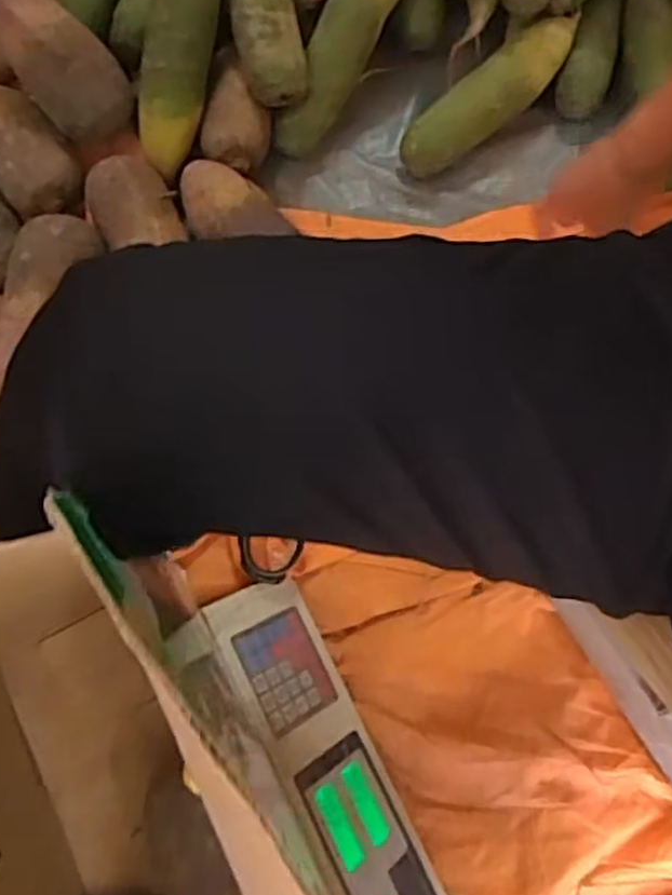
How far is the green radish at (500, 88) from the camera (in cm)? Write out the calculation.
Endpoints: (406, 172), (578, 19)
Physical size ≈ 21.4 cm
Size in pixels = √((578 - 406)² + (172 - 19)²) = 230 px
Focal length ≈ 790 px
Distance from the camera = focal length · physical size / size in pixels = 790 · 21.4 / 230 = 73.5 cm
